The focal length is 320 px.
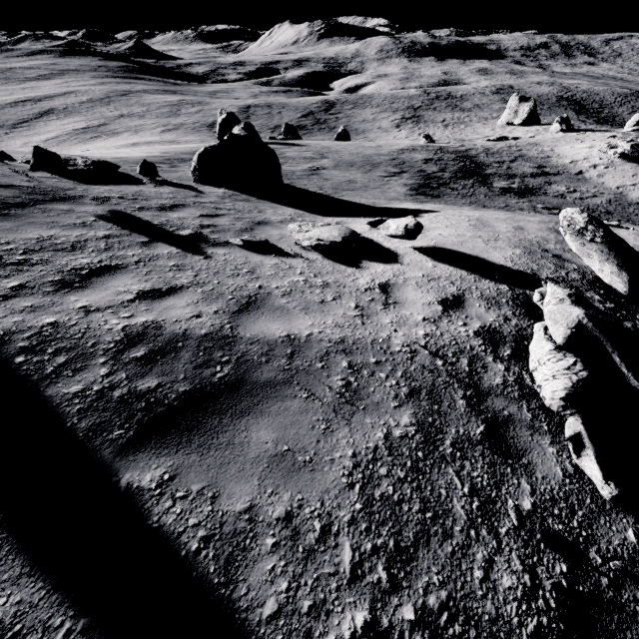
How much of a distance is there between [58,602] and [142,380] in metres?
1.55

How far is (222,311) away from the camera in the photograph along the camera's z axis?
3951 millimetres

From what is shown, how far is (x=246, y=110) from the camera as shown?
223 ft

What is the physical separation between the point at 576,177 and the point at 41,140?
76337 millimetres

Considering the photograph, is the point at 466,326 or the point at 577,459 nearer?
the point at 577,459

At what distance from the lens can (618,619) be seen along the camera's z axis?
2.01 m

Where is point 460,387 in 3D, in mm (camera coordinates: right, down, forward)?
(1516, 734, 3428)

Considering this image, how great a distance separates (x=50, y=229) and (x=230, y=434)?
5266mm

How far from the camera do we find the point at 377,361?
11.9 ft

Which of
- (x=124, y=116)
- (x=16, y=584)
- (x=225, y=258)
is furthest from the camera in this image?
(x=124, y=116)

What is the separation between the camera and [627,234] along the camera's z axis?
9648mm

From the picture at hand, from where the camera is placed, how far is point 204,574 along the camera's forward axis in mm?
1941

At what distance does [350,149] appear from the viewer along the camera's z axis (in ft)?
77.2

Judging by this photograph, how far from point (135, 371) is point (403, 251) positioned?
5513 mm

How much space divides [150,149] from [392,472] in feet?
83.3

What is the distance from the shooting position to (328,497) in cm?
239

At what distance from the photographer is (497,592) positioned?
208 cm

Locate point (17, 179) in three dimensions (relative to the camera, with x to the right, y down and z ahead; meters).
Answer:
(-6.93, -3.22, 7.33)

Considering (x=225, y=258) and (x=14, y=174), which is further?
(x=14, y=174)

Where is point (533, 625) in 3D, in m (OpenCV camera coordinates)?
(1.32, 1.89, 1.97)

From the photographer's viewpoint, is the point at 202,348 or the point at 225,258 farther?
the point at 225,258

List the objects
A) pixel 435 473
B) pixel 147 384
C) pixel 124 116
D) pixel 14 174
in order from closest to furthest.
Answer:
pixel 435 473, pixel 147 384, pixel 14 174, pixel 124 116

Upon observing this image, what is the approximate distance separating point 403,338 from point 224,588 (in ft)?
9.77
